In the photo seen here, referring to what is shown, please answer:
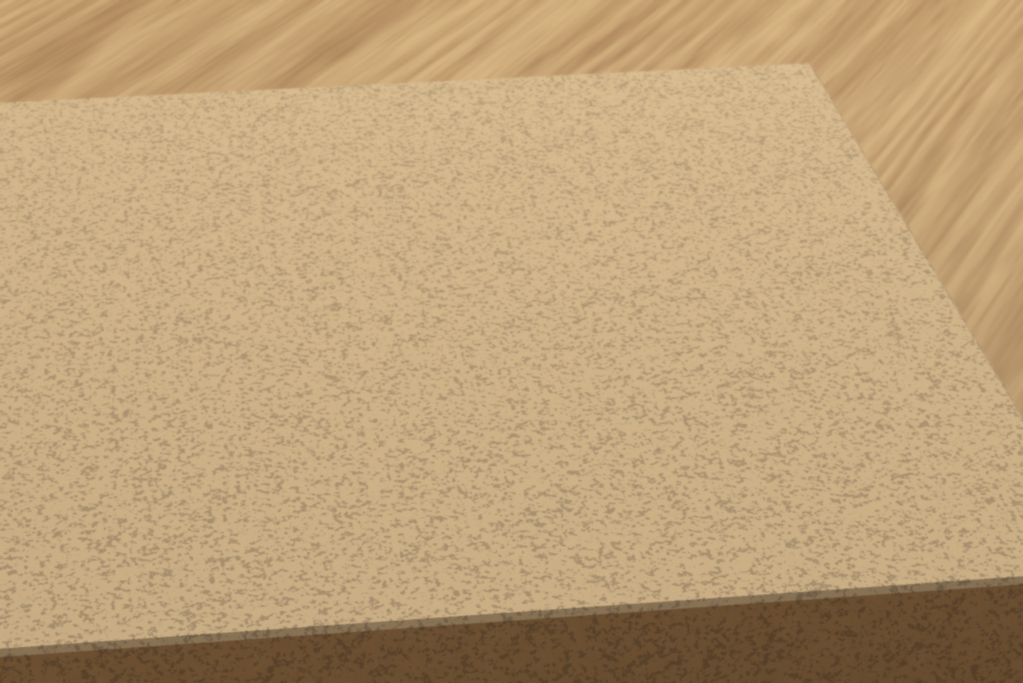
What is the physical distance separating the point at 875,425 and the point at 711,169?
0.097 meters

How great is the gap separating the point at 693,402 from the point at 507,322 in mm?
39

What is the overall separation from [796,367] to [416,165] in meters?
0.101

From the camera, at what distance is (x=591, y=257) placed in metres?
0.448

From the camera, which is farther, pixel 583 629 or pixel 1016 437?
pixel 1016 437

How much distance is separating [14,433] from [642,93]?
168mm

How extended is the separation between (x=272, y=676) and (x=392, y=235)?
124 millimetres

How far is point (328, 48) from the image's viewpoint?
62.8cm

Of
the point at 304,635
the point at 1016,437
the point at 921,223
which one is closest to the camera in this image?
the point at 304,635

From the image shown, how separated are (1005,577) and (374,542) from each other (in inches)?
3.46

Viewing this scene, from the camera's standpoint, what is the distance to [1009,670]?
365 millimetres

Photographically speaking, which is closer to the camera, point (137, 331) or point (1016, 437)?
point (1016, 437)

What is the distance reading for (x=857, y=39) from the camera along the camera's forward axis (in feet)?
2.075

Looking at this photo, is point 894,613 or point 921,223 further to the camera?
point 921,223

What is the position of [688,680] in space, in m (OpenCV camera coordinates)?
(0.024, 0.047, 0.359)

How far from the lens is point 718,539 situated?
36.8cm

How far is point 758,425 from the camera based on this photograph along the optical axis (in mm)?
396

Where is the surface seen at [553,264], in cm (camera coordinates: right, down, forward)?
(0.7, -1.3, 44.6)

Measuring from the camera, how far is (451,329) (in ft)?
1.393

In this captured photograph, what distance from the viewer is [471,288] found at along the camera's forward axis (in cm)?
43.8

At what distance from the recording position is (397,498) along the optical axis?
378 millimetres

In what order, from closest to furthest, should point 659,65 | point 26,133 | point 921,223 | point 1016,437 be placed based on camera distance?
point 1016,437
point 26,133
point 921,223
point 659,65

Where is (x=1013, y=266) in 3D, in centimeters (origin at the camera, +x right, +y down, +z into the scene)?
(10.0, -1.5, 52.2)
